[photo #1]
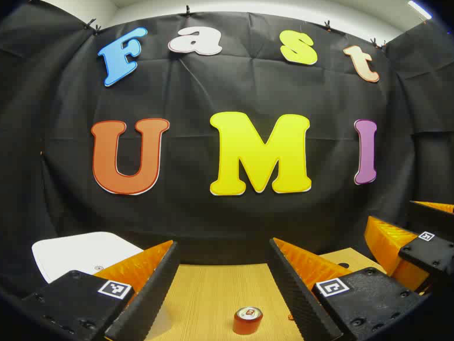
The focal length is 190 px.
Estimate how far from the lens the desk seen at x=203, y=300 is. 17.0 inches.
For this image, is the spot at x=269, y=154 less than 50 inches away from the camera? Yes.
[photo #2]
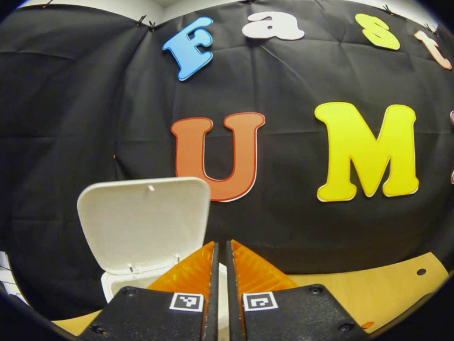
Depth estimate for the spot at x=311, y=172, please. 18.2 inches.
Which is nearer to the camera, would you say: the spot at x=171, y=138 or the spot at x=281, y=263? The spot at x=281, y=263.
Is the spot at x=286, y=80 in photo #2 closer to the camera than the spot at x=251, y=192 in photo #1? Yes.
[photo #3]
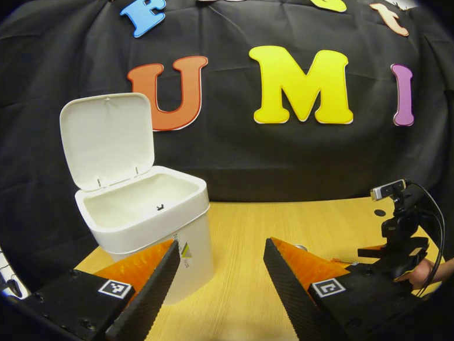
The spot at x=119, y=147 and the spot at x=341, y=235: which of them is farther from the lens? The spot at x=341, y=235.
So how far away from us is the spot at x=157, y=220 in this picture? 9.0 inches.
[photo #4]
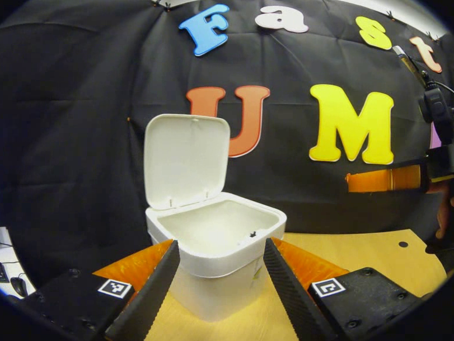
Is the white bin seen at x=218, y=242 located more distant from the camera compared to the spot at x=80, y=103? No.
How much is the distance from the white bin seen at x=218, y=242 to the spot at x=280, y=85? 23.9 inches.
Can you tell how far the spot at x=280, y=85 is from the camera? 23.0 inches.
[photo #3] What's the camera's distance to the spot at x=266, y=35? 18.2 inches.
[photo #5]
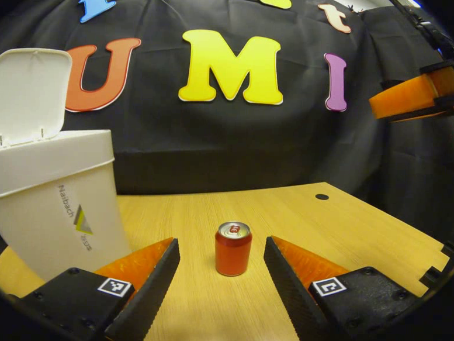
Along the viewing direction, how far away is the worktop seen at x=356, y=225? 18.1 inches.
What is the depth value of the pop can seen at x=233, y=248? 10.8 inches.
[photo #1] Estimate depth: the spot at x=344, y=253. 24.8 inches.
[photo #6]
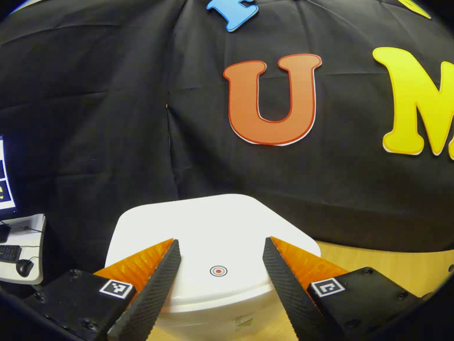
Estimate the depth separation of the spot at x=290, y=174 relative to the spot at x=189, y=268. 14.0 inches.
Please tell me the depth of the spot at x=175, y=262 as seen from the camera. 5.0 inches.
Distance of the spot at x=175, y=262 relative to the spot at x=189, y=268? 0.6 inches.
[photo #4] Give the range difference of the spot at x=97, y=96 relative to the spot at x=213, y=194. 5.6 inches.
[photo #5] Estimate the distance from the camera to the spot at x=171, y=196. 24.5 inches.
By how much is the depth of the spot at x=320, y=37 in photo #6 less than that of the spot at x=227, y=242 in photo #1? 10.5 inches.
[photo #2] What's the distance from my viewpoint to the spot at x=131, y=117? 25.8 inches.
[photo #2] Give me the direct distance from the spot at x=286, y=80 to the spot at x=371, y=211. 19.7 inches.
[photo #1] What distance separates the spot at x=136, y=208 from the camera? 22.7 inches.
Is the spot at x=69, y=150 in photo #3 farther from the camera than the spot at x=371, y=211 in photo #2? No.
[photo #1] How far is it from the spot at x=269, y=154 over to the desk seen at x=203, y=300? 22.6 inches.
